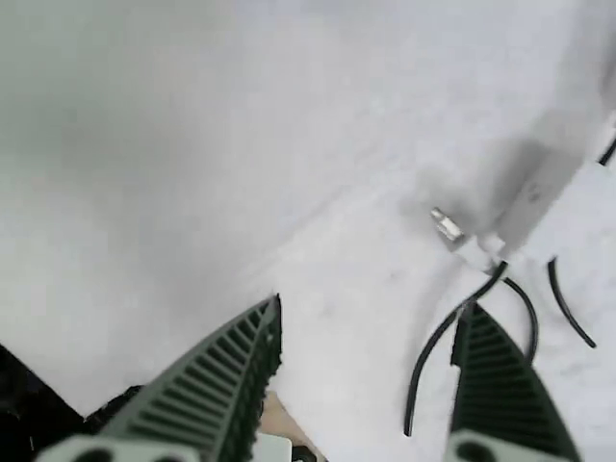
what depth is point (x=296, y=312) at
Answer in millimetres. Around 242 mm
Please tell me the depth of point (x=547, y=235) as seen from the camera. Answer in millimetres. Around 208 mm
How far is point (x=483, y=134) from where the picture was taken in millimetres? Around 200 mm
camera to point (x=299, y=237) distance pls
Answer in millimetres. Around 223 mm
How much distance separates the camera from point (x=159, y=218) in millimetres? Around 218 mm
